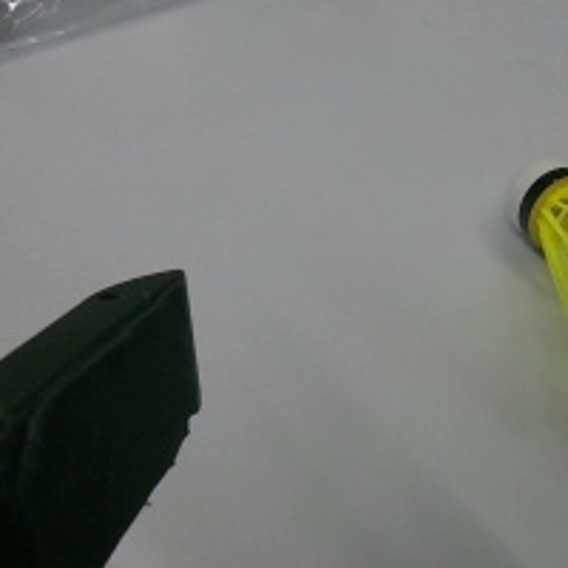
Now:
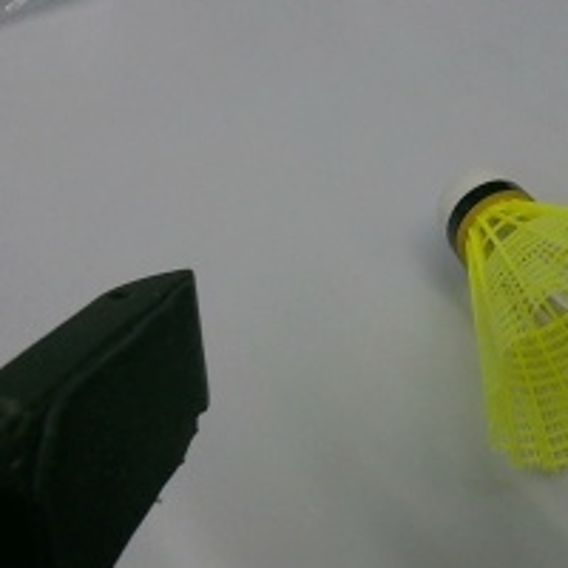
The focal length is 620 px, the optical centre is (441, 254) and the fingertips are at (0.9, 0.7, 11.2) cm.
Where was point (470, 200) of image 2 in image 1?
[538, 186]
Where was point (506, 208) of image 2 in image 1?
out of view
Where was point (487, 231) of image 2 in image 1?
[560, 210]
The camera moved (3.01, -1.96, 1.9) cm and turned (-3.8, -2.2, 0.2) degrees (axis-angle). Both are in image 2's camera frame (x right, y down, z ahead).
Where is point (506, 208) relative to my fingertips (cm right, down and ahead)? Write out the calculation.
Match in image 1: out of view, so can't triangulate
Depth by eye ≈ 15.9 cm
Right of the camera = (x - centre x) · depth / focal length = (506 - 441) · 15.9 / 620 = 1.7 cm
Down from the camera = (y - centre y) · depth / focal length = (208 - 254) · 15.9 / 620 = -1.2 cm
Offset = (right, down, depth) - fingertips = (1.7, -1.2, 15.9) - (0.9, 0.7, 11.2) = (0.8, -1.9, 4.7) cm
Would the fingertips close on that exact spot? no
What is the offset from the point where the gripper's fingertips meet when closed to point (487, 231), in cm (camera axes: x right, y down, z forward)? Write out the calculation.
Match in image 1: (560, 210)
Lens distortion: small
Corrected for the turn = (560, 210) rotated by (3.8, 2.2, -0.2) degrees = (586, 167)
Disparity in x = 586 - 487 = 99 px
Pixels from centre = 586 - 441 = 145 px
Depth = (focal length · move right - pixels from centre · move ahead) / disparity = (620 · 3.01 - 145 · 1.9) / 99 = (1866.2 - 275.5) / 99 = 1590.7 / 99 = 16.1 cm
Right of the camera = (x - centre x) · depth / focal length = (487 - 441) · 16.1 / 620 = 1.2 cm
Down from the camera = (y - centre y) · depth / focal length = (231 - 254) · 16.1 / 620 = -0.6 cm
Offset = (right, down, depth) - fingertips = (1.2, -0.6, 16.1) - (0.9, 0.7, 11.2) = (0.3, -1.3, 4.9) cm
Would the fingertips close on that exact spot? no
